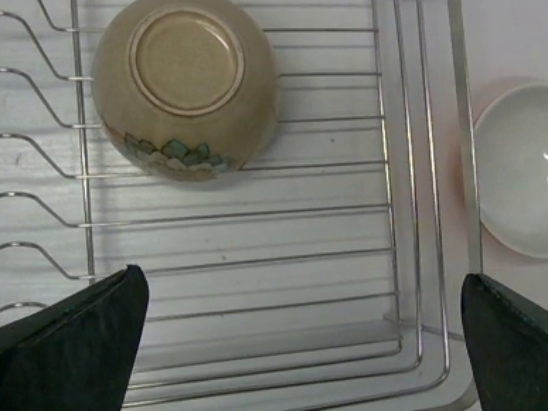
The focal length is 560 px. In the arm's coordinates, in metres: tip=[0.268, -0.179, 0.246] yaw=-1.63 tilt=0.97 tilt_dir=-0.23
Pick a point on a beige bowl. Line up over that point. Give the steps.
Beige bowl: pixel (181, 63)
Spot straight below the gripper: (234, 264)
Offset right in the image ≈ -0.036 m
Offset up in the image ≈ 0.106 m
Image right, in the arm's axes = (cos(yaw), sin(yaw)) = (cos(-1.63), sin(-1.63)) = (-0.059, -0.998)
Image up, in the arm's axes = (-sin(yaw), cos(yaw)) = (0.998, -0.059)
Move = offset right × image right + offset up × image up = -0.036 × (-0.059, -0.998) + 0.106 × (0.998, -0.059) = (0.108, 0.030) m
New position = tip + move = (0.268, -0.179) + (0.108, 0.030) = (0.376, -0.149) m
Distance to move = √(0.108² + 0.030²) = 0.112 m
Lined up before moving (within 0.02 m)? 0.112 ≥ 0.02, so no
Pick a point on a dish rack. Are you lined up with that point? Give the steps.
Dish rack: pixel (302, 322)
Spot straight below the gripper: (234, 264)
Offset right in the image ≈ 0.047 m
Offset up in the image ≈ -0.039 m
Image right, in the arm's axes = (cos(yaw), sin(yaw)) = (cos(-1.63), sin(-1.63)) = (-0.059, -0.998)
Image up, in the arm's axes = (-sin(yaw), cos(yaw)) = (0.998, -0.059)
Move = offset right × image right + offset up × image up = 0.047 × (-0.059, -0.998) + (-0.039) × (0.998, -0.059) = (-0.042, -0.045) m
New position = tip + move = (0.268, -0.179) + (-0.042, -0.045) = (0.226, -0.224) m
Distance to move = √((-0.042)² + (-0.045)²) = 0.062 m
Lined up (within 0.02 m)? 0.062 ≥ 0.02, so no
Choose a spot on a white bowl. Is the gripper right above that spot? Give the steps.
White bowl: pixel (541, 138)
Spot straight below the gripper: (234, 264)
Offset right in the image ≈ 0.229 m
Offset up in the image ≈ 0.098 m
Image right, in the arm's axes = (cos(yaw), sin(yaw)) = (cos(-1.63), sin(-1.63)) = (-0.059, -0.998)
Image up, in the arm's axes = (-sin(yaw), cos(yaw)) = (0.998, -0.059)
Move = offset right × image right + offset up × image up = 0.229 × (-0.059, -0.998) + 0.098 × (0.998, -0.059) = (0.084, -0.234) m
New position = tip + move = (0.268, -0.179) + (0.084, -0.234) = (0.352, -0.413) m
Distance to move = √(0.084² + (-0.234)²) = 0.249 m
Lined up (within 0.02 m)? 0.249 ≥ 0.02, so no
